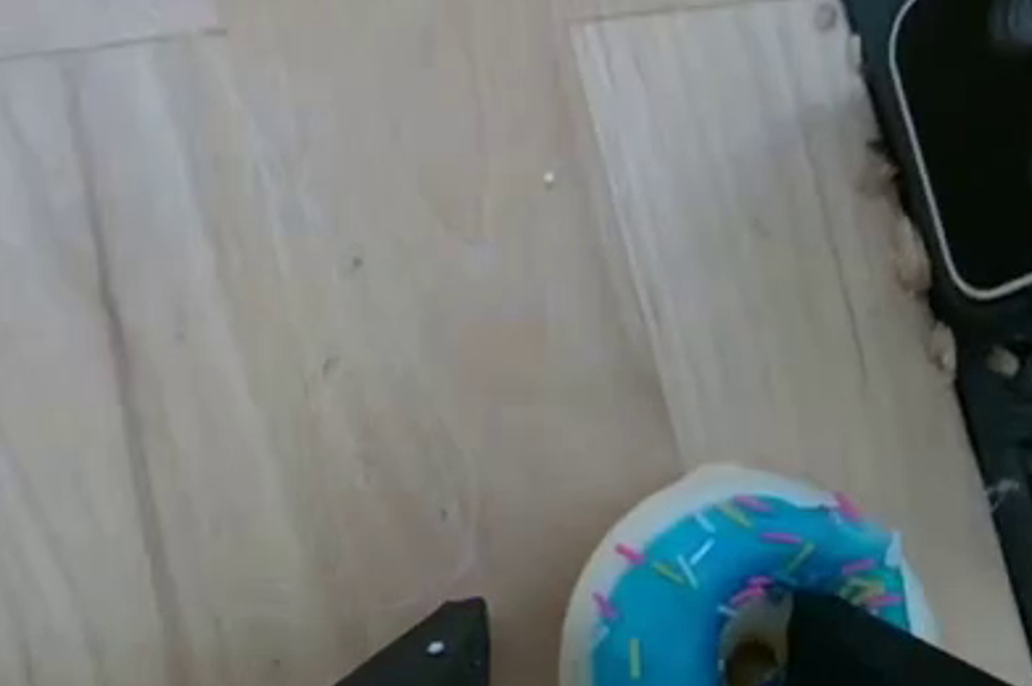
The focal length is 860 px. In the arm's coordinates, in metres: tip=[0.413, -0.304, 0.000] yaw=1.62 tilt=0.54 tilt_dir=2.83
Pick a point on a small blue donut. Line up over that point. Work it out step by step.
Small blue donut: pixel (742, 674)
Spot straight below the gripper: (629, 616)
Error right in the image ≈ 0.012 m
Error up in the image ≈ -0.007 m
Image right, in the arm's axes = (cos(yaw), sin(yaw)) = (cos(1.62), sin(1.62)) = (-0.049, 0.999)
Image up, in the arm's axes = (-sin(yaw), cos(yaw)) = (-0.999, -0.049)
Move = error right × image right + error up × image up = 0.012 × (-0.049, 0.999) + (-0.007) × (-0.999, -0.049) = (0.006, 0.012) m
Target = tip + move = (0.413, -0.304) + (0.006, 0.012) = (0.419, -0.292) m
Distance to move = √(0.006² + 0.012²) = 0.013 m
Already lined up (within 0.02 m)? 0.013 < 0.02, so yes
